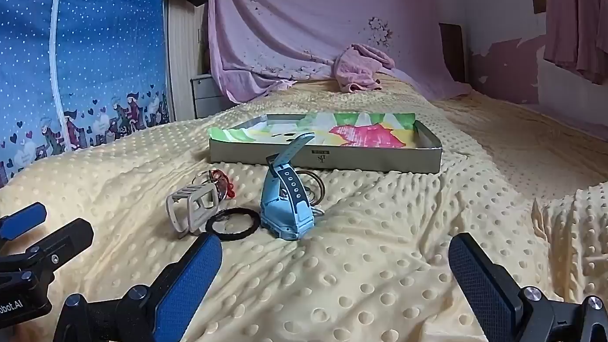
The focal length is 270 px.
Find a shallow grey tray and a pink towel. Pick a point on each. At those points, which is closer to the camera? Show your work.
Shallow grey tray: at (424, 157), depth ≈ 33.5 cm
Pink towel: at (356, 67), depth ≈ 139.4 cm
Depths: 33.5 < 139.4
Closer: shallow grey tray
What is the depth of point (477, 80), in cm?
165.2
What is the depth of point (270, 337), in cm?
12.7
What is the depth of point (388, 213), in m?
0.253
